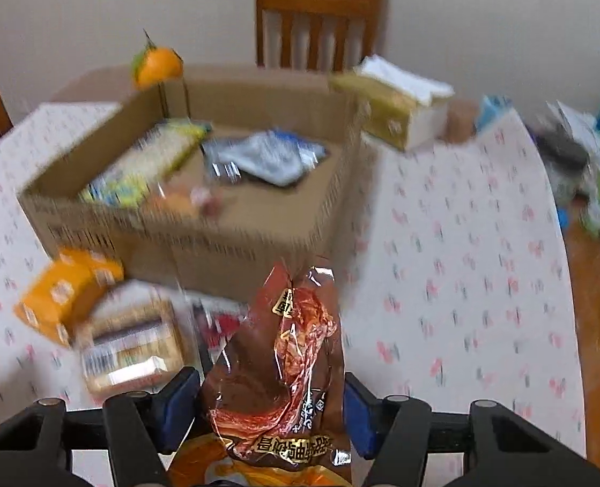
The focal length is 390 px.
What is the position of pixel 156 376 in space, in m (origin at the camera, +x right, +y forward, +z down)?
(-0.092, 0.236, 0.085)

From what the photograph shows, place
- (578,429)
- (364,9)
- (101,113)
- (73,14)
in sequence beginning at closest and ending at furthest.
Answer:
(578,429) < (101,113) < (364,9) < (73,14)

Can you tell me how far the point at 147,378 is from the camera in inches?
9.23

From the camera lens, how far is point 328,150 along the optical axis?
0.433 metres

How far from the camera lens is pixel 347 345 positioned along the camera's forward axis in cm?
28.1

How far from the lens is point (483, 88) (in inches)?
46.02

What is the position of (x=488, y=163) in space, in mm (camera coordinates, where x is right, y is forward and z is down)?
(234, 451, -103)

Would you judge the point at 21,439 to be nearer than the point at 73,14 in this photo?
Yes

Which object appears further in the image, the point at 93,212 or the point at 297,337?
the point at 93,212

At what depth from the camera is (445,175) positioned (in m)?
0.444

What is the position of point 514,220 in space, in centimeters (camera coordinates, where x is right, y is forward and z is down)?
(23.3, 39.0, -3.0)

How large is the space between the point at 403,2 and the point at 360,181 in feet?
3.169

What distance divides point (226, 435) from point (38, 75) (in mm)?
1993

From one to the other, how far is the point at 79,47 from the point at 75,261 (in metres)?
1.528

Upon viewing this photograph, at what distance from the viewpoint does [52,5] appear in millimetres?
1192

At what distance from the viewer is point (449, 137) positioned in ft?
1.678

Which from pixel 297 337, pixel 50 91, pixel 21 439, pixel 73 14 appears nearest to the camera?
pixel 21 439

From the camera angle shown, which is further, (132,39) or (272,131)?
(132,39)

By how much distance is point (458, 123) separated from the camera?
550 millimetres

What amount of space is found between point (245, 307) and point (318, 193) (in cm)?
13.6

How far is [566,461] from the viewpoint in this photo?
0.055 metres

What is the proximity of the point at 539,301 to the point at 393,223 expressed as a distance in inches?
6.31

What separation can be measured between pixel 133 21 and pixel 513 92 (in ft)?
4.467
